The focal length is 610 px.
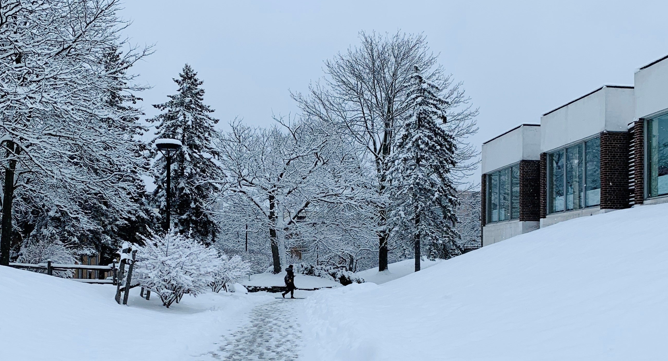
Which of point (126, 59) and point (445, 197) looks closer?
point (126, 59)

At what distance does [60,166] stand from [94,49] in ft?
13.1

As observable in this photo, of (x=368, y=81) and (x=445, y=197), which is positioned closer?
(x=445, y=197)

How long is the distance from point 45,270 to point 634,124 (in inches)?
902

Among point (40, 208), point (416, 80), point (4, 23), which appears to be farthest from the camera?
point (416, 80)

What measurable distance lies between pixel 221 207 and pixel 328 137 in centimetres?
859

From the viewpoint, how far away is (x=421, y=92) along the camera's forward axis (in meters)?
32.9

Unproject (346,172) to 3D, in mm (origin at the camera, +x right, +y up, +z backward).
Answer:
(783, 460, -36833)

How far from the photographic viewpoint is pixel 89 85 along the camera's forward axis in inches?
749

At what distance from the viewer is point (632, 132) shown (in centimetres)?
1936

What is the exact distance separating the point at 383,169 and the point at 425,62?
26.1ft

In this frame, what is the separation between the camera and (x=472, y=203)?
52.9 meters

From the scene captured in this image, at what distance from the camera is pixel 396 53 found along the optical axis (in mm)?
39336

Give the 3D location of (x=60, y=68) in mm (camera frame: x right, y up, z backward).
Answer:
(-7850, 3222, -17834)

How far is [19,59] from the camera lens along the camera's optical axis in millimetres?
19672

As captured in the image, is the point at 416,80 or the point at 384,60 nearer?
the point at 416,80

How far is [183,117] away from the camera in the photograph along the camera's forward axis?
123 feet

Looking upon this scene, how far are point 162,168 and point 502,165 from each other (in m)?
19.9

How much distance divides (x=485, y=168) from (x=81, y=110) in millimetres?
19714

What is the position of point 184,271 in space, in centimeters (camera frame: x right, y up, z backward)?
(-393, -238, -1627)

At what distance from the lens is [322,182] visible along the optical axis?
115ft

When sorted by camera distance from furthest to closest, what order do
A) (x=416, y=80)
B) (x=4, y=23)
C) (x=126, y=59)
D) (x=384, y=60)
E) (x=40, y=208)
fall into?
(x=384, y=60) → (x=416, y=80) → (x=40, y=208) → (x=126, y=59) → (x=4, y=23)

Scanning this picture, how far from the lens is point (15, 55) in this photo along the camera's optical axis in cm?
1893
